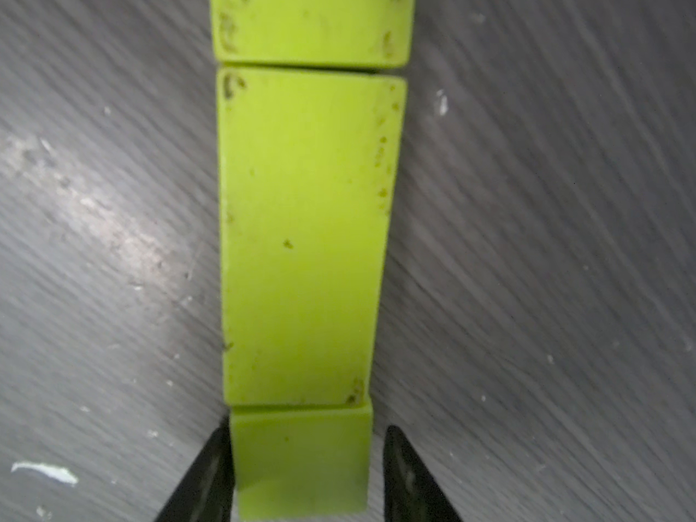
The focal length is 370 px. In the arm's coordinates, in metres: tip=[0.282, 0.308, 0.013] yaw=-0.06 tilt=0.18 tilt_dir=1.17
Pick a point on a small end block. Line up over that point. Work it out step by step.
Small end block: pixel (300, 461)
Spot straight below the gripper: (319, 442)
Offset right in the picture: about -0.006 m
Offset up in the picture: about 0.011 m (as if seen from straight overhead; perspective puts the point's pixel below the landing spot)
Picture right, in the arm's axes = (cos(yaw), sin(yaw)) = (cos(-0.06), sin(-0.06)) = (0.998, -0.060)
Picture up, in the arm's axes = (-sin(yaw), cos(yaw)) = (0.060, 0.998)
Move = offset right * picture right + offset up * picture up = -0.006 * (0.998, -0.060) + 0.011 * (0.060, 0.998) = (-0.005, 0.011) m
Target = tip + move = (0.282, 0.308) + (-0.005, 0.011) = (0.277, 0.319) m
Length of the move = sqrt((-0.005)^2 + 0.011^2) = 0.012 m
Lined up to begin with (within 0.02 m)? 0.012 < 0.02, so yes
